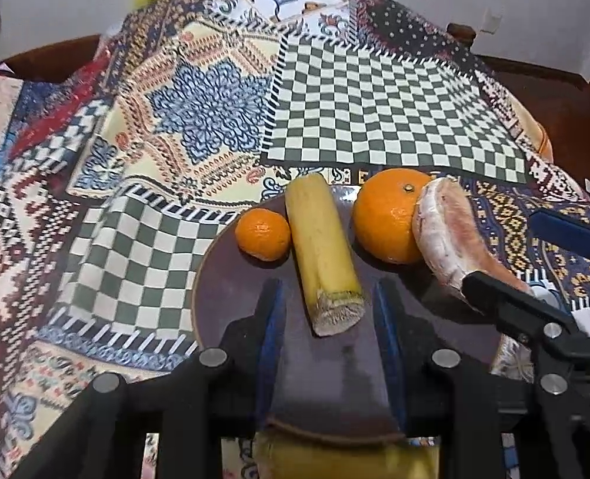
Query: Does the surface at 432,294 appear closer to the camera than the surface at 462,476 in this picture?
Result: no
Query: Depth of the surface at 293,121 from the viewer in mm?
Result: approx. 325mm
Query: Tell me how far into the scene the surface at 577,17 sits, measured from the camera. Give it in mm.
Result: approx. 1163mm
Query: Which is nearer to us in this shot, the surface at 366,295 or the surface at 319,147?
Result: the surface at 366,295
Query: Tell me the distance from the viewpoint to the surface at 302,284. Give it in mm.
Result: approx. 210mm
Query: Quick check: how far is the surface at 366,295 from the surface at 319,147 in mm?
Result: approx. 139mm
Query: how far between the surface at 462,476 and the surface at 577,17
Give it in mm.
Result: approx. 2140mm
